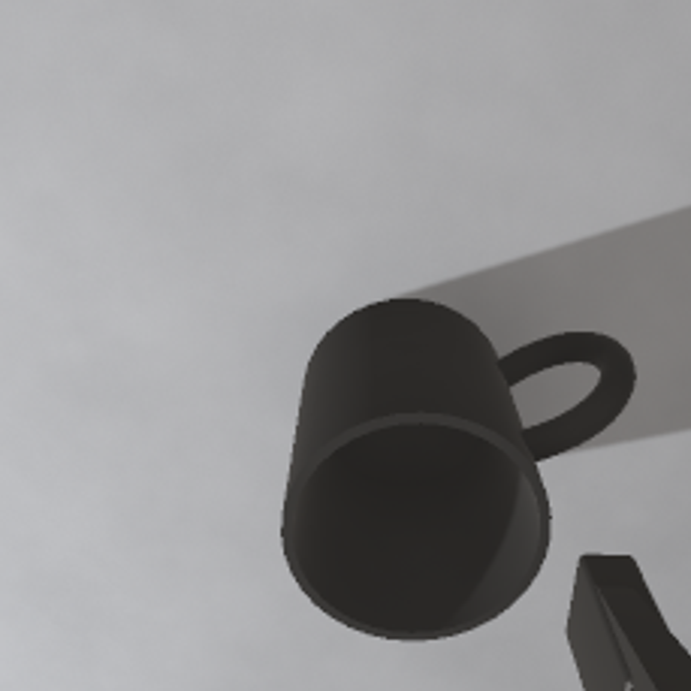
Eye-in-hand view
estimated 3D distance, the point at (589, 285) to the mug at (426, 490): 9.2 cm
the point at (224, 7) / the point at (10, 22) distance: 6.4 cm
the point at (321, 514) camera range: 28.1 cm
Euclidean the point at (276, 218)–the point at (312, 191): 1.5 cm
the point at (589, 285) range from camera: 30.6 cm
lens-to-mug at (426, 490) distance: 32.1 cm
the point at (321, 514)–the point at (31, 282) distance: 12.7 cm
